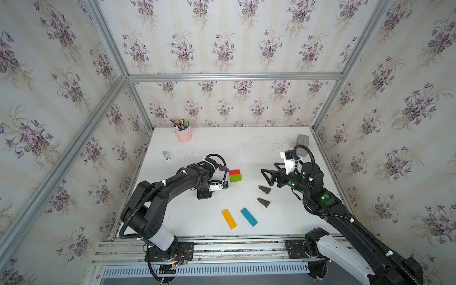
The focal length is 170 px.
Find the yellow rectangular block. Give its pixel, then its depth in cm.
(228, 217), 83.7 cm
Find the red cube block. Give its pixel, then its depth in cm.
(233, 172), 97.1 cm
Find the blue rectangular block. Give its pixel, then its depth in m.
(250, 220), 0.827 m
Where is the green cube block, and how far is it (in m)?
(234, 178), 0.954 m
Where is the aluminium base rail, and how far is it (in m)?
(210, 248), 0.754 m
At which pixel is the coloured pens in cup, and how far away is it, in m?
(181, 125), 1.072 m
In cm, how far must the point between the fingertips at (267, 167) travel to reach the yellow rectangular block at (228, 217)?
31.6
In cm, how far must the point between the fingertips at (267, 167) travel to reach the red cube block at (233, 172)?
26.2
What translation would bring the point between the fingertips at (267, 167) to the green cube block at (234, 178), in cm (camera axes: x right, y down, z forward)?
-14.2, 8.8, 19.1
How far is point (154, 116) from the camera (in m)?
1.18
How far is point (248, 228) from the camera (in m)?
0.82
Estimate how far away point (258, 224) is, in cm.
82.1
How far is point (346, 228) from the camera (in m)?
0.49
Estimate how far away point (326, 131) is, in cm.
117.7
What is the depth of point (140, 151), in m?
1.13
